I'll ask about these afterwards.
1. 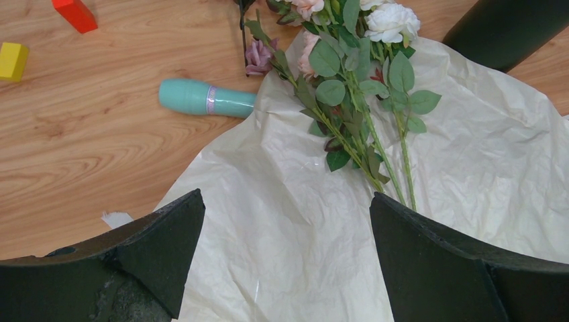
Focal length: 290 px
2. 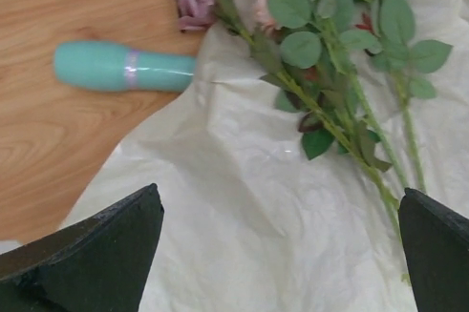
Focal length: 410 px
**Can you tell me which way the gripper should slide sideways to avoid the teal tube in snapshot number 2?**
Right

